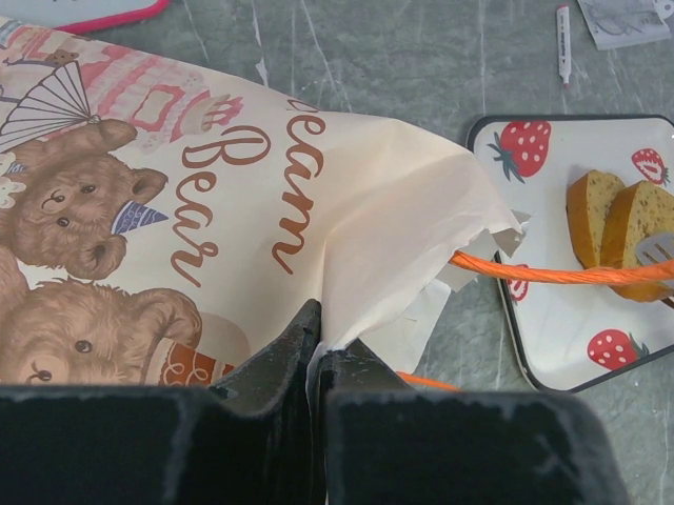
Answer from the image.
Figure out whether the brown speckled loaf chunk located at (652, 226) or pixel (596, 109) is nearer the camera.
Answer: The brown speckled loaf chunk located at (652, 226).
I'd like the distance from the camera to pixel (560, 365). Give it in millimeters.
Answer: 417 mm.
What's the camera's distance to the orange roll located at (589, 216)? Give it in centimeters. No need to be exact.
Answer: 44 cm.
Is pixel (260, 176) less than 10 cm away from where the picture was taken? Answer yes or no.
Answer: No.
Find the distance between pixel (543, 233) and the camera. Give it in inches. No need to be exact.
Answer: 17 in.
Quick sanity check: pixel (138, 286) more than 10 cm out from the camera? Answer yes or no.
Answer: Yes.
